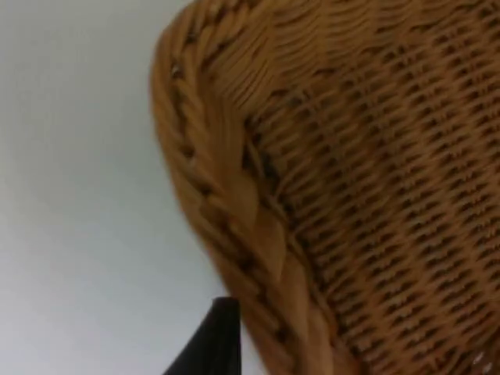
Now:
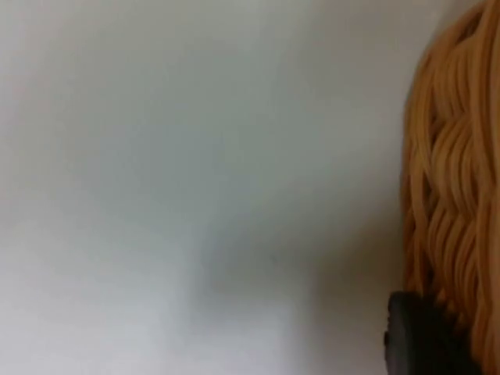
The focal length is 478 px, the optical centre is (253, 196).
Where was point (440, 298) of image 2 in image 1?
moved
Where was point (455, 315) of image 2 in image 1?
moved
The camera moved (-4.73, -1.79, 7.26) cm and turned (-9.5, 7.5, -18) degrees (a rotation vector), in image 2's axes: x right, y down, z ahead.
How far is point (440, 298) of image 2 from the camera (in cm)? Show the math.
In image 1: it moved, so can't triangulate
Depth by eye: about 11.7 cm
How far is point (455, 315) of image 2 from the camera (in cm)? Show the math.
In image 1: it moved, so can't triangulate
Depth by eye: about 11.0 cm
